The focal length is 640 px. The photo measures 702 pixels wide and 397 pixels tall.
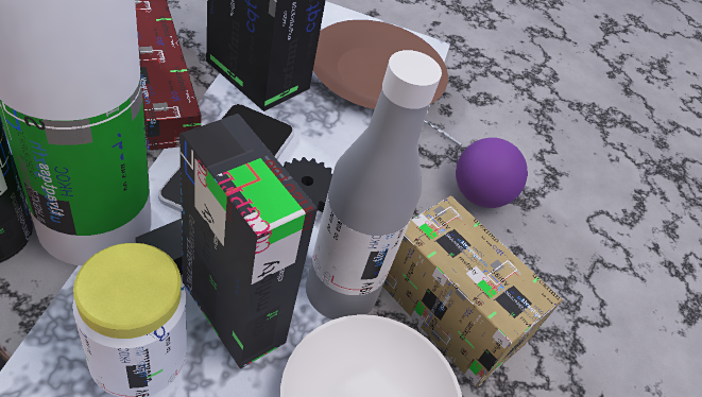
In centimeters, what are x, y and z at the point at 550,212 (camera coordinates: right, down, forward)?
(19.8, 1.4, 63.3)

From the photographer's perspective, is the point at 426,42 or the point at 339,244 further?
the point at 426,42

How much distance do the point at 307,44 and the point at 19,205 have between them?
296 mm

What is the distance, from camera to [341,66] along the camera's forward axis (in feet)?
2.33

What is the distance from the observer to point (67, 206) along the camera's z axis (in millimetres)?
441

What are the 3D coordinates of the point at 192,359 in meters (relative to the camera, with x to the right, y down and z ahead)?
(-0.115, 0.117, 0.464)

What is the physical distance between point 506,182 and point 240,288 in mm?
282

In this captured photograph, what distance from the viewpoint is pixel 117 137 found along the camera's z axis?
41.4 cm

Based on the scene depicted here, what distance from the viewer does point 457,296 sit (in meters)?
0.47

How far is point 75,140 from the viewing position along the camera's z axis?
0.40 metres

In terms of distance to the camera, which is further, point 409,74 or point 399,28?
point 399,28

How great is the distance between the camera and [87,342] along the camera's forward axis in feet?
1.26

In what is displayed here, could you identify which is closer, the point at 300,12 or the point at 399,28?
the point at 300,12

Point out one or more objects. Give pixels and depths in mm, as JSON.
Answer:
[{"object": "bowl", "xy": [371, 394], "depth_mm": 468}, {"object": "jar", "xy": [131, 318], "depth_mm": 368}, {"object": "plate", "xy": [365, 58], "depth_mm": 726}]

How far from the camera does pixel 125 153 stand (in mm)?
431

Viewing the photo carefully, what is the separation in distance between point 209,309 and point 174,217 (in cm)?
10.8

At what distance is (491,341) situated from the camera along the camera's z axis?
0.46 m

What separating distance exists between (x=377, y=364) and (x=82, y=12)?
0.31 meters
